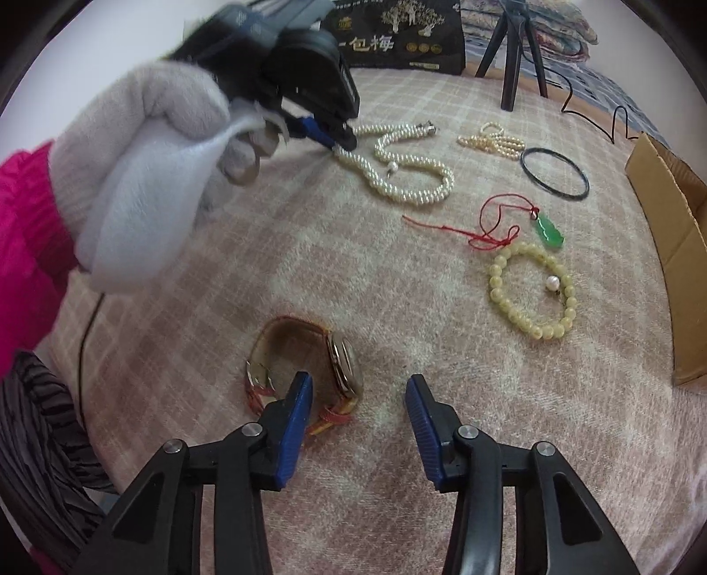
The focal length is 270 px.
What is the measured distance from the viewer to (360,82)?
29.3 cm

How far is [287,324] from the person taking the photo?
13.7 centimetres

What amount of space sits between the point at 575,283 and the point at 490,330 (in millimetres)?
73

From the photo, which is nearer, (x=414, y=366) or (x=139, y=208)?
(x=139, y=208)

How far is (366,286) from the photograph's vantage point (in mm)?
149

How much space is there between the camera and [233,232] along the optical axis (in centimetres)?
18.8

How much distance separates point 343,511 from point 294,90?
0.776 ft

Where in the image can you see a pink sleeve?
[26, 247]

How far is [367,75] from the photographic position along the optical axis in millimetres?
305

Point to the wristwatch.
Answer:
(305, 367)

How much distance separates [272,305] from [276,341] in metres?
0.025

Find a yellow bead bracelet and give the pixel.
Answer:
(530, 291)

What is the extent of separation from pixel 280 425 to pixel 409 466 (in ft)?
0.223

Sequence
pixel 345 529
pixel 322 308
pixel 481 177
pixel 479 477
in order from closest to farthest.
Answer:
pixel 479 477, pixel 345 529, pixel 322 308, pixel 481 177

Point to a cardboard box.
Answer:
[667,230]

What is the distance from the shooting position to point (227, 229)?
19.1cm

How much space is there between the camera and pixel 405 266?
0.151 m

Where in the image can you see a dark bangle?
(554, 175)

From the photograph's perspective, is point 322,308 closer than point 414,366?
No

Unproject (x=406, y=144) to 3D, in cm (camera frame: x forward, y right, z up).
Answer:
(20.3, 4.4, 14.1)

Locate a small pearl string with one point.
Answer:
(491,141)

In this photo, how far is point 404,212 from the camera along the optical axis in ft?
0.550

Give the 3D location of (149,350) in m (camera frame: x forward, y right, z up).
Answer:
(0.161, -0.156, -0.033)
